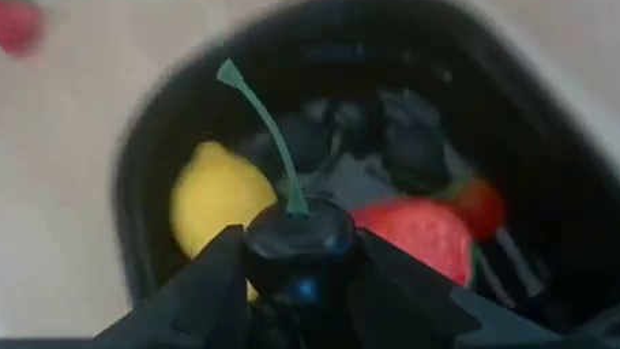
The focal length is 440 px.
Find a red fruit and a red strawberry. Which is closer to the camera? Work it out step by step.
Red fruit: at (476, 202), depth ≈ 16.7 cm
Red strawberry: at (8, 12), depth ≈ 25.6 cm
Comparison: 16.7 < 25.6
Closer to the camera: red fruit
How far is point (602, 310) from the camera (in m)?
0.134
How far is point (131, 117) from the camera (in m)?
0.235
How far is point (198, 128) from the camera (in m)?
0.188
